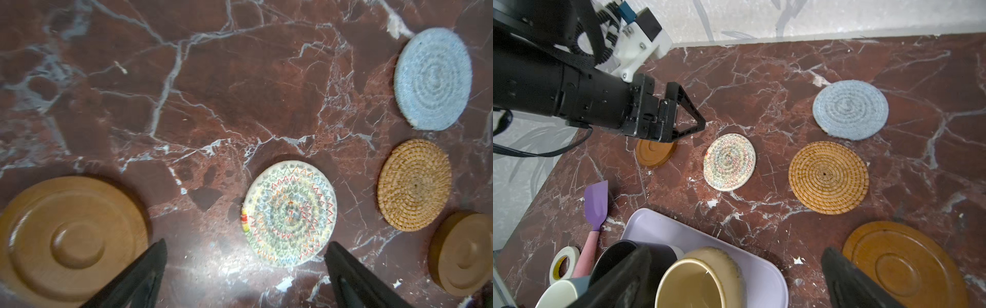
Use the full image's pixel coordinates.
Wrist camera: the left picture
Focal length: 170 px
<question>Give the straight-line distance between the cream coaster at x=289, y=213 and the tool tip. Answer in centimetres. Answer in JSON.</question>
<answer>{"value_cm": 9.8}</answer>
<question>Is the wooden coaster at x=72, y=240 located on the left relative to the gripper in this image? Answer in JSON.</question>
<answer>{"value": true}</answer>
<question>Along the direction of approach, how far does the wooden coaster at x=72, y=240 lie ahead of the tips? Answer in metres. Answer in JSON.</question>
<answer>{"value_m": 0.041}</answer>
